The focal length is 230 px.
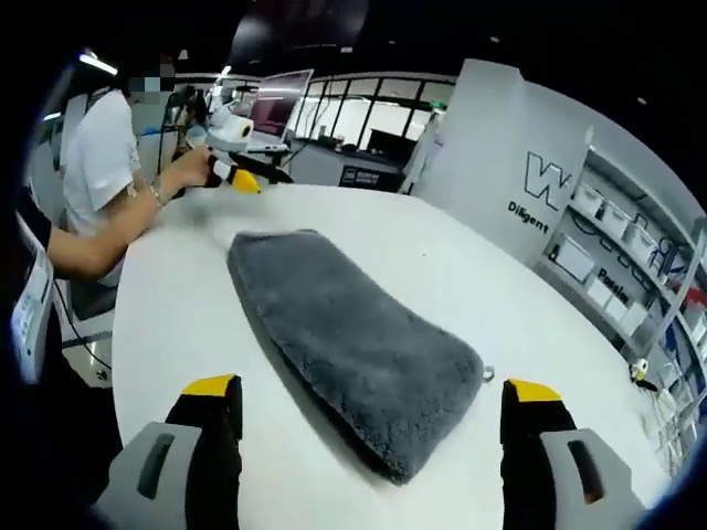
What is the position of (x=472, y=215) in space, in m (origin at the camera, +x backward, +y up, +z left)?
(-2.453, 0.688, -1.234)

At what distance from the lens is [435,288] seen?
422mm

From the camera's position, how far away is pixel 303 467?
0.424 feet

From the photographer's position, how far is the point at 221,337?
0.663 feet

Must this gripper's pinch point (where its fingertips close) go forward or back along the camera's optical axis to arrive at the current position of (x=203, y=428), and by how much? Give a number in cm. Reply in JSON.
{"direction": "back", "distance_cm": 7.0}

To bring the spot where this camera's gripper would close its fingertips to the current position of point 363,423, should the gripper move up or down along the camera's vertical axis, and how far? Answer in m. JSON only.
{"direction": "down", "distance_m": 0.046}

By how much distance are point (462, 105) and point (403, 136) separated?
57.07 inches

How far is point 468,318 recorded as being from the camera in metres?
0.373

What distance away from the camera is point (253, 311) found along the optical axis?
9.58 inches

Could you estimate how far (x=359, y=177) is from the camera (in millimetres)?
2294

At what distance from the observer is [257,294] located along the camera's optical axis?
242mm

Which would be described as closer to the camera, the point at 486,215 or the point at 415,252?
the point at 415,252

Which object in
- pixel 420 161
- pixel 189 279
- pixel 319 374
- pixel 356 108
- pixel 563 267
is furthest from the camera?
pixel 356 108

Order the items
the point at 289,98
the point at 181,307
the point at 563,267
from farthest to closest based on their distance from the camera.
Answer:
the point at 563,267 → the point at 289,98 → the point at 181,307

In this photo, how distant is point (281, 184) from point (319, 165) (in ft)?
6.081

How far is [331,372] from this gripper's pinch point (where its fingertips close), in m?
0.057

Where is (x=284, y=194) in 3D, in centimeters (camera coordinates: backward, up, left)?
(-60.3, 22.6, 22.9)

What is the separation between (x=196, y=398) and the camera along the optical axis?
0.225ft

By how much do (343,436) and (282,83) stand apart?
862 mm

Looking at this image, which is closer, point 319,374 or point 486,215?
point 319,374

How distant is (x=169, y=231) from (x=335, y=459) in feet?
1.421

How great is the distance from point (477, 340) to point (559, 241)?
2122 mm

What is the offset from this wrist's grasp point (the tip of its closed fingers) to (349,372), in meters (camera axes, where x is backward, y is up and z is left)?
(-0.041, -0.019, 0.024)

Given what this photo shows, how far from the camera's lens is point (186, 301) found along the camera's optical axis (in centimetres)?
21.7

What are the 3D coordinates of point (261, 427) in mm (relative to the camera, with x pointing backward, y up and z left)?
(-146, -124, 85)

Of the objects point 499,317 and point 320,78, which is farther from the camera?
point 320,78

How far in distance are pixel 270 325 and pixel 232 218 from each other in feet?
1.024
